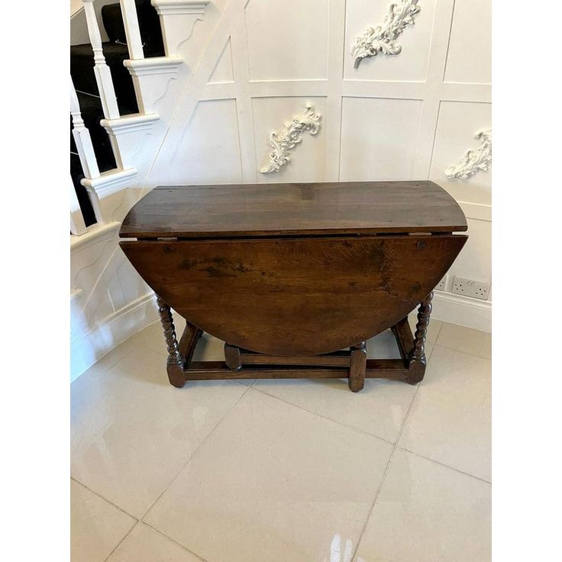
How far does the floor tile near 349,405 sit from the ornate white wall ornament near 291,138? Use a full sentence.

The ornate white wall ornament near 291,138 and the floor tile near 349,405 sit about 109 centimeters from each other.

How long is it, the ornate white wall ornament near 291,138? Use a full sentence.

The length of the ornate white wall ornament near 291,138 is about 33 centimeters.

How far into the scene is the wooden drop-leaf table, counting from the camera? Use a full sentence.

The z-distance from the camera to the wooden drop-leaf table is 168 centimeters.

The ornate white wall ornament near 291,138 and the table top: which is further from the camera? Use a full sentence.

Comparing the table top and the ornate white wall ornament near 291,138, the more distant object is the ornate white wall ornament.

